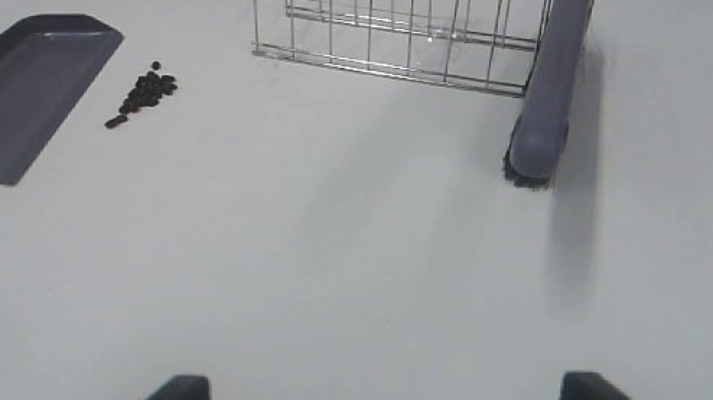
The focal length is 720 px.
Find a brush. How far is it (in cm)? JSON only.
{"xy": [550, 67], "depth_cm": 49.8}
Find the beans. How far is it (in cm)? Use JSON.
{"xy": [145, 94], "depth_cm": 61.8}
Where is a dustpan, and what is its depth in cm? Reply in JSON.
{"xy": [13, 91], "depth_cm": 61.3}
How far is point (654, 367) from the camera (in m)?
0.433
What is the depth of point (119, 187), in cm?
53.6
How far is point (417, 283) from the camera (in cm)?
47.6
